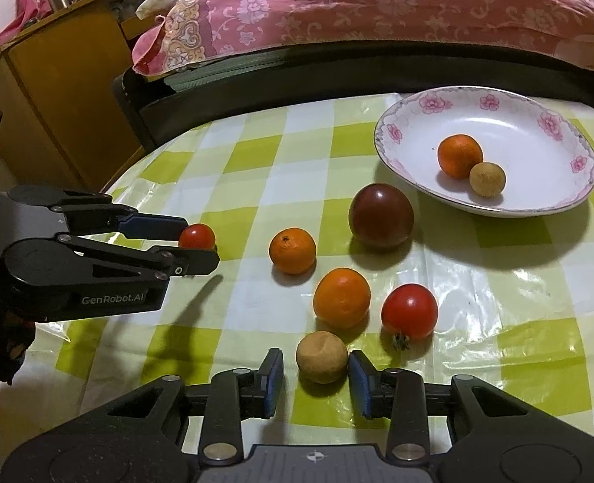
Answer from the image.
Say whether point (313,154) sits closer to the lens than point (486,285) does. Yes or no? no
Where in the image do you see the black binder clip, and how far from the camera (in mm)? not visible
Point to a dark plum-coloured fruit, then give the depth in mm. (381,215), 190 millimetres
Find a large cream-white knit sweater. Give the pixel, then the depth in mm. not in view
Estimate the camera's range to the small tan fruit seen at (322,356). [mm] 148 millimetres
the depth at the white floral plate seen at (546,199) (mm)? 180 millimetres
